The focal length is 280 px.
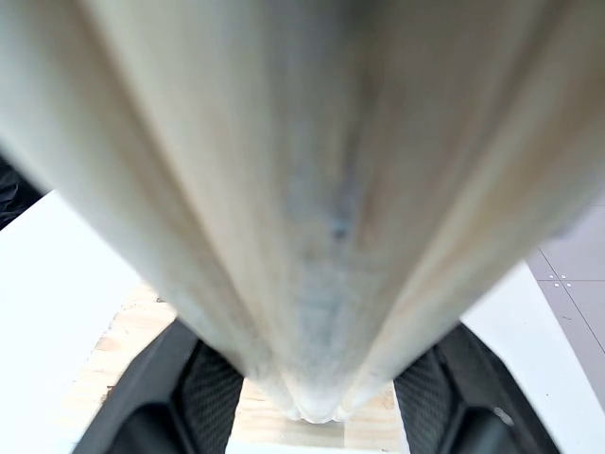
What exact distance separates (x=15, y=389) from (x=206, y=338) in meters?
0.261

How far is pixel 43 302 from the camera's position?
0.272 meters

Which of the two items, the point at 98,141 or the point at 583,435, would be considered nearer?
the point at 98,141

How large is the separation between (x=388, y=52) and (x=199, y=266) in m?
0.048

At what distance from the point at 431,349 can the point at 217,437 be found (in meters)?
0.054

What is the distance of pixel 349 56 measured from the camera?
1.61 inches

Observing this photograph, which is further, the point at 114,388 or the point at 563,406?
the point at 563,406

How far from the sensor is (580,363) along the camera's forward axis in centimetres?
22.4

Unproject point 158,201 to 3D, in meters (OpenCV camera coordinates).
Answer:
(-0.028, -0.009, 0.052)

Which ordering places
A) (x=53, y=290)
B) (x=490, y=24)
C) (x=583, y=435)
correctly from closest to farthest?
(x=490, y=24), (x=583, y=435), (x=53, y=290)

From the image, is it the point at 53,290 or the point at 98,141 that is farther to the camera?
the point at 53,290

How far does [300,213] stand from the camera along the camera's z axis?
0.050 m

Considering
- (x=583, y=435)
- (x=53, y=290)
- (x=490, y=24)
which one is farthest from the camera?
(x=53, y=290)

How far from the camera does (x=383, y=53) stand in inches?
1.61

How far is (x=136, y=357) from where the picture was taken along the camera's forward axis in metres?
0.062

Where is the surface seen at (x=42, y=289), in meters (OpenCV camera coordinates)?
(-0.269, 0.040, 0.284)

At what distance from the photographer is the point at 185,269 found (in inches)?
2.26

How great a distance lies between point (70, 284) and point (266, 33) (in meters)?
0.343

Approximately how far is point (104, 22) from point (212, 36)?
18mm

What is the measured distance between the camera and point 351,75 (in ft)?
0.136

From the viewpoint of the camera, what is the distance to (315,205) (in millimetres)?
49

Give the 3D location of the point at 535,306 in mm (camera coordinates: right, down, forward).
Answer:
(194, 50, 251)

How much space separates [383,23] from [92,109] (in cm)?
4.6
